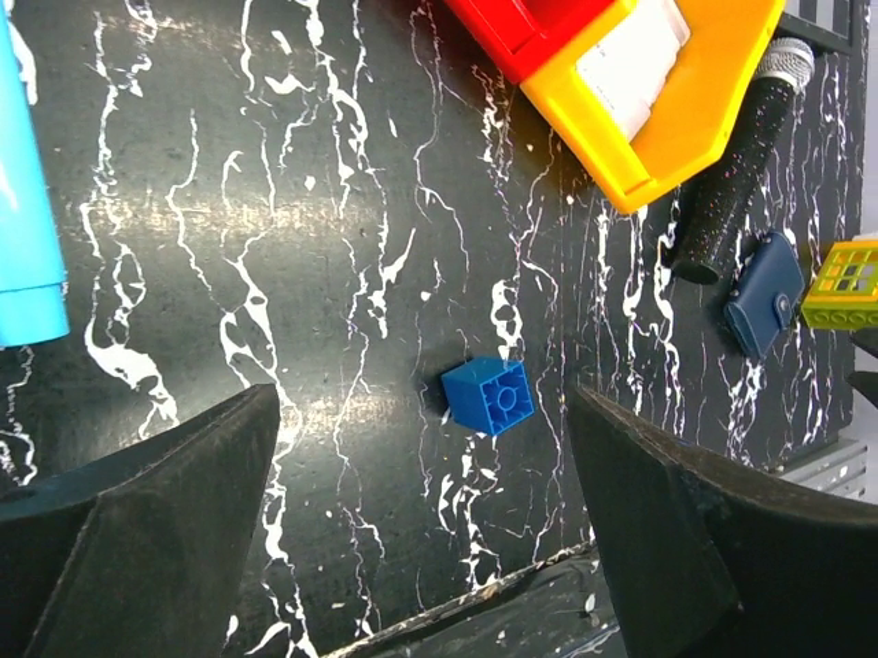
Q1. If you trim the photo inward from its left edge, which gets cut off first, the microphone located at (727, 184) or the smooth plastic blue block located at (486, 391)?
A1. The smooth plastic blue block

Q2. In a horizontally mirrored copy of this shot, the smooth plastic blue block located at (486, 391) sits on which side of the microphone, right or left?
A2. Right

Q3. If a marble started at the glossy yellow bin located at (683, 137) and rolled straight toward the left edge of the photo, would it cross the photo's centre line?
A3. Yes

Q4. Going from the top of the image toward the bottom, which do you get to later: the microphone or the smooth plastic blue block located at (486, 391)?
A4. The smooth plastic blue block

